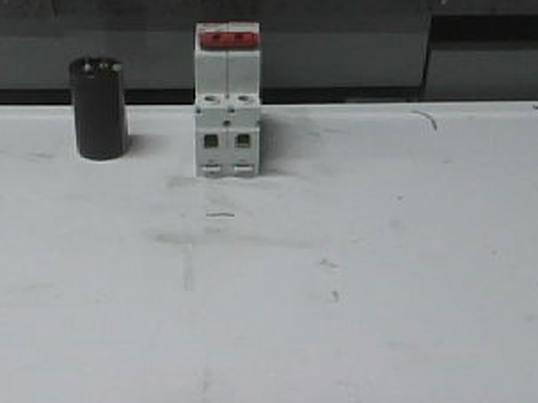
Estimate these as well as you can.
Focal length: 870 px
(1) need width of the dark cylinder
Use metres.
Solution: 0.027m
